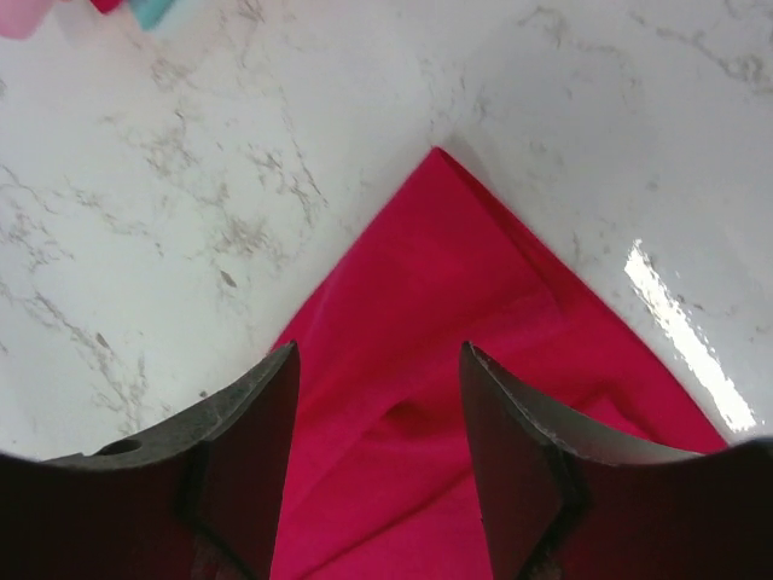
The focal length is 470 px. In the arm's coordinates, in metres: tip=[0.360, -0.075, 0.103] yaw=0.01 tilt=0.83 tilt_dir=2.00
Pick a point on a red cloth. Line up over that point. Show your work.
Red cloth: pixel (447, 302)
Where the gripper would land: (450, 314)
Offset right in the picture ≈ -0.001 m
Offset up in the picture ≈ 0.005 m
Picture right, in the arm's axes = (cos(yaw), sin(yaw)) = (cos(0.01), sin(0.01)) = (1.000, 0.010)
Picture up, in the arm's axes = (-sin(yaw), cos(yaw)) = (-0.010, 1.000)
Move = offset right × picture right + offset up × picture up = -0.001 × (1.000, 0.010) + 0.005 × (-0.010, 1.000) = (-0.001, 0.005) m
Goal = tip + move = (0.360, -0.075) + (-0.001, 0.005) = (0.359, -0.070) m
Length of the move = √((-0.001)² + 0.005²) = 0.005 m
Lined up before the move (within 0.02 m)? 0.005 < 0.02, so yes
